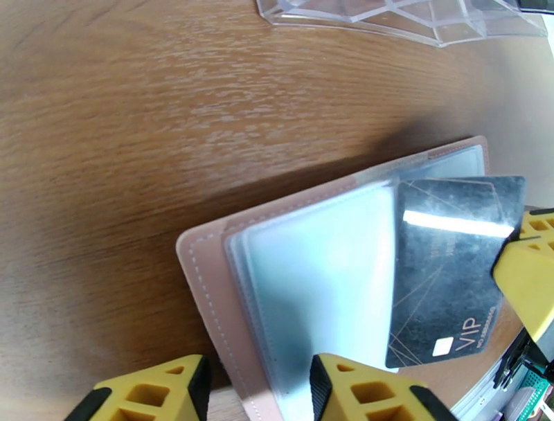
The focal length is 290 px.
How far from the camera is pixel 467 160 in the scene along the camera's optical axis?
113 mm

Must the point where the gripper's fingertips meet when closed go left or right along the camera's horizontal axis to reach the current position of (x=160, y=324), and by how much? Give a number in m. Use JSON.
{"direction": "left", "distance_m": 0.034}

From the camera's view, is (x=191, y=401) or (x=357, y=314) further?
(x=357, y=314)

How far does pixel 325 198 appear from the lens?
8.9 centimetres

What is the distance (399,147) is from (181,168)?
0.252 ft

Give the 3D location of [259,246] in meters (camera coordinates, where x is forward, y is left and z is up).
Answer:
(0.085, 0.001, -0.008)

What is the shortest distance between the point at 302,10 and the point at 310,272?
0.282 feet

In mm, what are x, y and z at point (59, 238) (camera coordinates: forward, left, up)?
(67, 58, -6)

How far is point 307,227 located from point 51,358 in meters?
0.10

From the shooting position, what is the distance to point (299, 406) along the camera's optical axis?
10.5cm

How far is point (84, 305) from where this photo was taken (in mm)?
72

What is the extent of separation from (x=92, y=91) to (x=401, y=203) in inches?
4.04

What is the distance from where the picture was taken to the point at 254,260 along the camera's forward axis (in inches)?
3.36

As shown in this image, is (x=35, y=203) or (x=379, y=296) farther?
(x=379, y=296)

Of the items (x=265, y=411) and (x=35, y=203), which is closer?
(x=35, y=203)

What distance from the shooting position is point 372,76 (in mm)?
89

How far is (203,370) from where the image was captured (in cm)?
8.2

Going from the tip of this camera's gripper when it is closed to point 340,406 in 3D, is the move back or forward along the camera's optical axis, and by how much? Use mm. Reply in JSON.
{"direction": "back", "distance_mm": 34}

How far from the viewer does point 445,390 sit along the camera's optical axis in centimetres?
16.0

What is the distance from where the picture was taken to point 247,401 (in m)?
0.10

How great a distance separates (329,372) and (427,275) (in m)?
0.05

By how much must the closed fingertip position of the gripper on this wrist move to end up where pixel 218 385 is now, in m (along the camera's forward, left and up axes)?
(0.001, 0.019, -0.012)

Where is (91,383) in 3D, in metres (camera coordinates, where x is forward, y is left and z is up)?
(0.076, 0.061, -0.059)

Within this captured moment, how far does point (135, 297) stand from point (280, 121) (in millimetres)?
67

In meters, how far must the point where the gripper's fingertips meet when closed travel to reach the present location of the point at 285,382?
0.02
